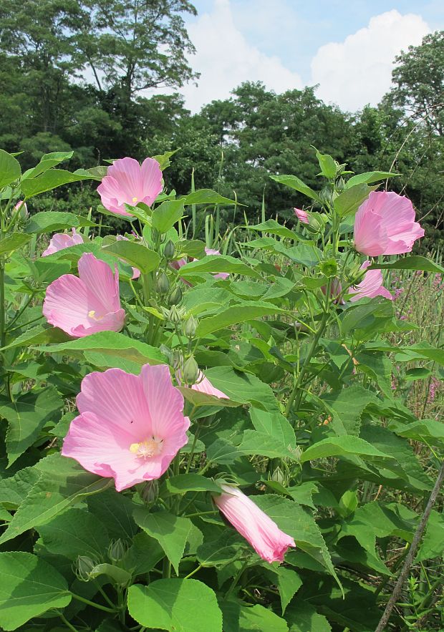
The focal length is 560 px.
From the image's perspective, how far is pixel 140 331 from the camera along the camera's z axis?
135 centimetres

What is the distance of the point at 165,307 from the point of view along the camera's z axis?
1123 millimetres

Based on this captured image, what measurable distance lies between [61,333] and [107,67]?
106ft

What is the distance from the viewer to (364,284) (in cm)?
155

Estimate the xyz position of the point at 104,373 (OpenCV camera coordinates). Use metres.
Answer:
(-0.18, 0.09, 0.83)

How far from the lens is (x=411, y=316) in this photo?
3441mm

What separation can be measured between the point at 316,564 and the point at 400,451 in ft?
1.09

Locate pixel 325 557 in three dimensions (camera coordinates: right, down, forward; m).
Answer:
(0.16, 0.38, 0.88)

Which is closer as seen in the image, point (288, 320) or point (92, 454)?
point (92, 454)

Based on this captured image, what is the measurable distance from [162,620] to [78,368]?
0.69 meters

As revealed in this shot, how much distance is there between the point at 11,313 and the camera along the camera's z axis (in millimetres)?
1524

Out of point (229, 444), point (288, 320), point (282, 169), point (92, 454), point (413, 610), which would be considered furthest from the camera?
point (282, 169)

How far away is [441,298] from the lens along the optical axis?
12.0 ft

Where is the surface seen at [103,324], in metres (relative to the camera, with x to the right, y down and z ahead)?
(-0.22, 0.02, 1.04)

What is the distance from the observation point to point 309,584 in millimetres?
1373

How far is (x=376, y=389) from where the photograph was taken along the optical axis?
199 centimetres

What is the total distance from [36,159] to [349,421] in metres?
25.8

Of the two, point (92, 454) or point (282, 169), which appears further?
point (282, 169)

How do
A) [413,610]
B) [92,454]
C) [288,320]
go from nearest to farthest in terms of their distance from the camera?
1. [92,454]
2. [413,610]
3. [288,320]

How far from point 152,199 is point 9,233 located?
0.41 meters

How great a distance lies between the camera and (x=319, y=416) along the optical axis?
5.09ft

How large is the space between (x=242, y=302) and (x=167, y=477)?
37 cm

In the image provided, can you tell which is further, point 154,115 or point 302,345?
point 154,115
